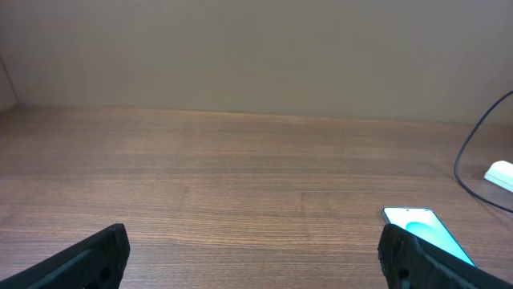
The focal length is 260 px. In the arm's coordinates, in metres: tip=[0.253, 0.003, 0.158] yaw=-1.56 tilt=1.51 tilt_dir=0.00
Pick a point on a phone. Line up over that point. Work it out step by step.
Phone: at (418, 220)
Going straight down, the gripper lands: below the image
Gap right in the image ≈ 0.220 m
Gap up in the image ≈ 0.178 m
Image right, in the arm's axes = (cos(yaw), sin(yaw)) = (cos(-1.56), sin(-1.56)) = (0.011, -1.000)
Image up, in the arm's axes = (-sin(yaw), cos(yaw)) = (1.000, 0.011)
Move = gap right × image right + gap up × image up = 0.220 × (0.011, -1.000) + 0.178 × (1.000, 0.011) = (0.180, -0.218) m
Goal = tip + move = (0.253, 0.003) + (0.180, -0.218) = (0.433, -0.215) m
Distance to move = √(0.180² + (-0.218)²) = 0.283 m
Already lined up (within 0.02 m)? 0.283 ≥ 0.02, so no
